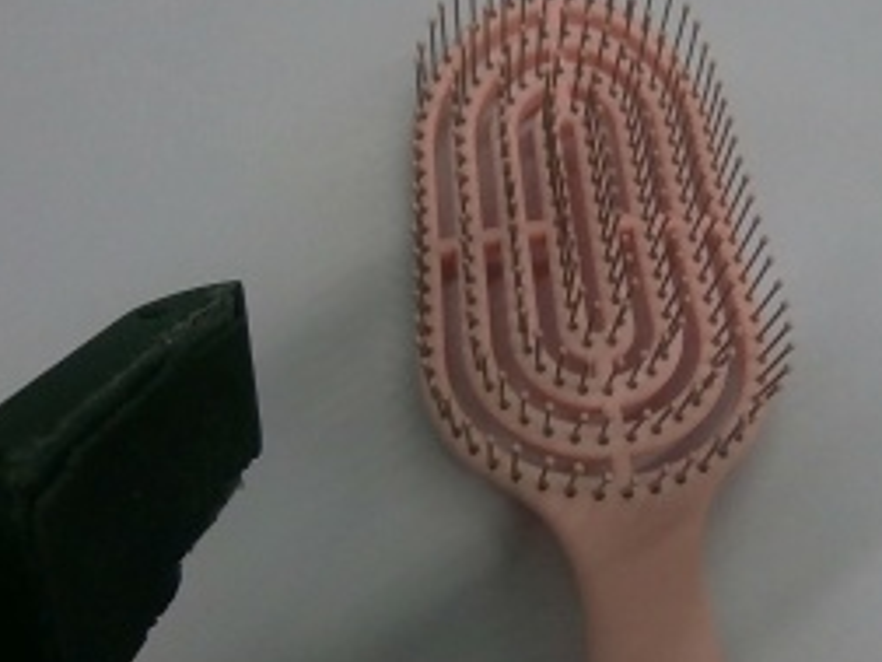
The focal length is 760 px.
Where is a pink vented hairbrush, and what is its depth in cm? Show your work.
Pixel: (603, 327)
Endpoints: (417, 315), (781, 303)
Size in pixels = √((781 - 417)² + (315 - 303)²) = 364 px
Real size ≈ 8.1 cm
Distance from the camera = focal length · real size / size in pixels = 760 · 8.1 / 364 = 16.9 cm
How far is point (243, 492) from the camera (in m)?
0.15
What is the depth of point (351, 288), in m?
0.17
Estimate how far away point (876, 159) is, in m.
0.19
